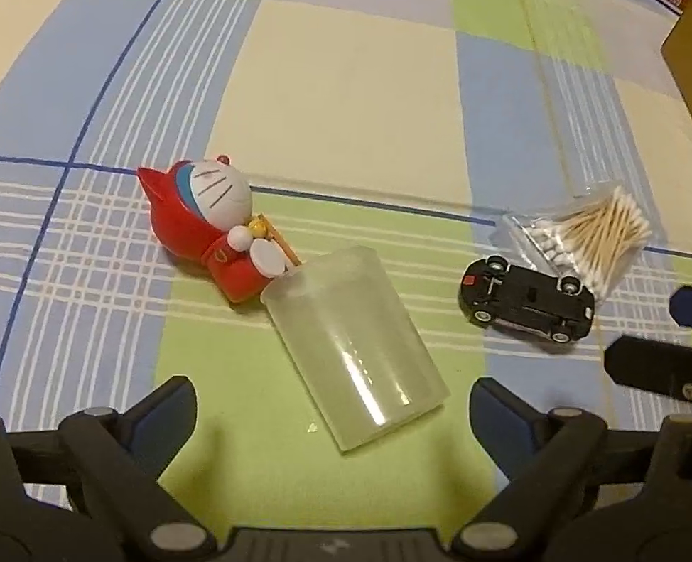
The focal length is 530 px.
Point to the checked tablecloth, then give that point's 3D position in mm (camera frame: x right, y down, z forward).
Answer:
(351, 104), at (3, -106, 307)

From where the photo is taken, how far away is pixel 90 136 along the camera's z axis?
261 millimetres

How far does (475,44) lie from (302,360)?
28.2cm

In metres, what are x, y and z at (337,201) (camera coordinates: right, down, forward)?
(-0.004, -0.041, 0.272)

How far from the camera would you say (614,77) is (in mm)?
388

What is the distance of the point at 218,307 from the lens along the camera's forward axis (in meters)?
0.232

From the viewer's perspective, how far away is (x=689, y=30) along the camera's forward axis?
385mm

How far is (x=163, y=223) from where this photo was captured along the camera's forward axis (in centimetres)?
21.0

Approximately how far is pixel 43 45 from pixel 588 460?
0.368m

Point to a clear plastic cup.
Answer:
[354,349]

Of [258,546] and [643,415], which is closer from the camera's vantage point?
[258,546]

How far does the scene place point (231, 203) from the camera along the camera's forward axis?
8.35 inches

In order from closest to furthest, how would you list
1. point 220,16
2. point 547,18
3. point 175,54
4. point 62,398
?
point 62,398, point 175,54, point 220,16, point 547,18

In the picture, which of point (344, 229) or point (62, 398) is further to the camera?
point (344, 229)

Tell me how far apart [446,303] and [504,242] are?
0.055 meters

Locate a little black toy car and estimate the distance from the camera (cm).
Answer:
(528, 297), 24.4 cm

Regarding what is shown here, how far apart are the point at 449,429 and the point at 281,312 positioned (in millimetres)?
89

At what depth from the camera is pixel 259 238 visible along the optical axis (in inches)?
8.36

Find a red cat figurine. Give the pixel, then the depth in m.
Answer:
(216, 224), 0.209 m

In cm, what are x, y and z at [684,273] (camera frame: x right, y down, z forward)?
(22.3, -0.2, 29.9)

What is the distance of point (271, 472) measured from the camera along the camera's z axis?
202 mm
